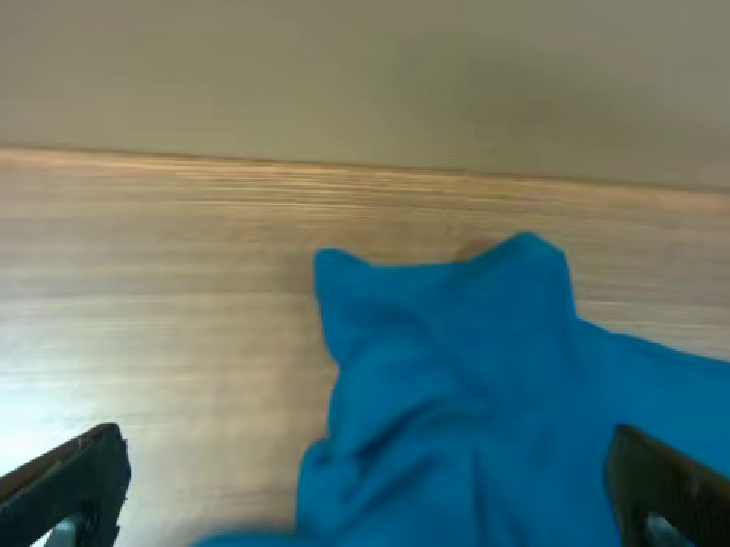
1. Along the approach axis only, how far from the fingertips to the blue cloth at pixel (488,388)? Tell me briefly.
The blue cloth at pixel (488,388): 0.164 m.
2. gripper has to go right for the blue cloth at pixel (488,388)?
Yes.
